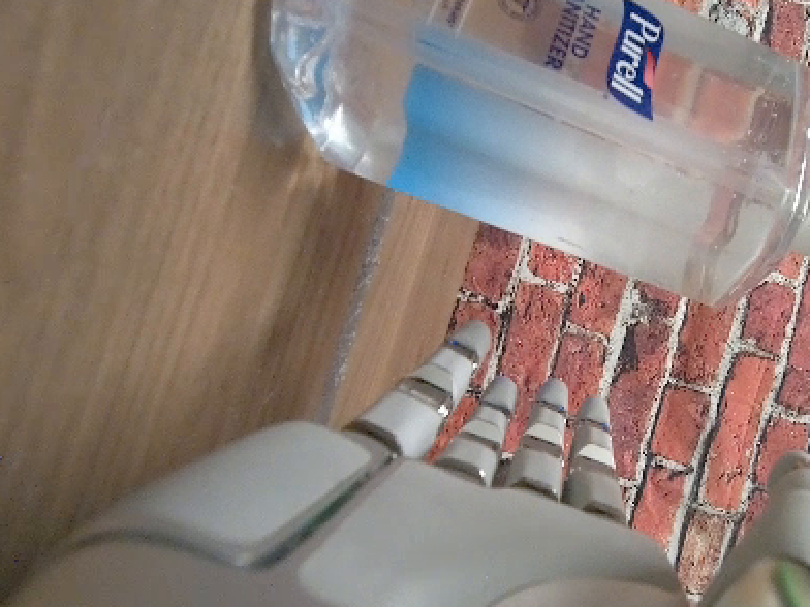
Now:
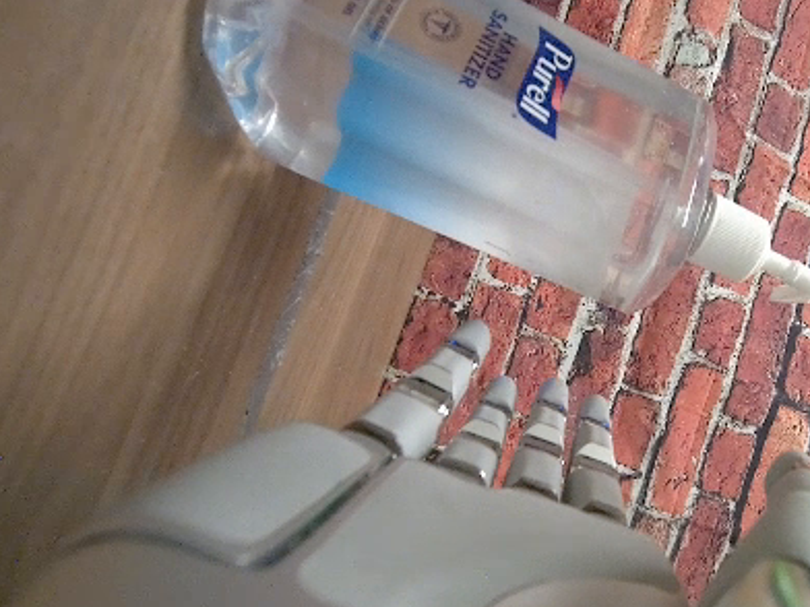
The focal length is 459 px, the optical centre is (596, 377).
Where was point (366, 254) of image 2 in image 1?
[416, 260]
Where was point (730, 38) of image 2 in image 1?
[769, 6]
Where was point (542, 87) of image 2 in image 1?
[632, 63]
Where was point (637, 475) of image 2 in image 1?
[688, 471]
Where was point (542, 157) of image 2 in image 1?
[634, 141]
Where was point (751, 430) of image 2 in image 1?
[806, 419]
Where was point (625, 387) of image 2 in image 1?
[672, 380]
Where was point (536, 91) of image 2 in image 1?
[626, 68]
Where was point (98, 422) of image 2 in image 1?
[182, 455]
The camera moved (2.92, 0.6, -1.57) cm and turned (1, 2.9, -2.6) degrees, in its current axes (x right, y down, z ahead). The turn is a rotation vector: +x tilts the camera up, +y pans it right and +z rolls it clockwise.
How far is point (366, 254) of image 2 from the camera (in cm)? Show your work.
Same point in image 1: (416, 260)
Lens distortion: small, but non-square pixels can throw off triangulation
Depth: about 36.4 cm
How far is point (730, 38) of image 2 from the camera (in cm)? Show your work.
Same point in image 1: (769, 6)
Lens distortion: small, but non-square pixels can throw off triangulation
Depth: about 62.2 cm
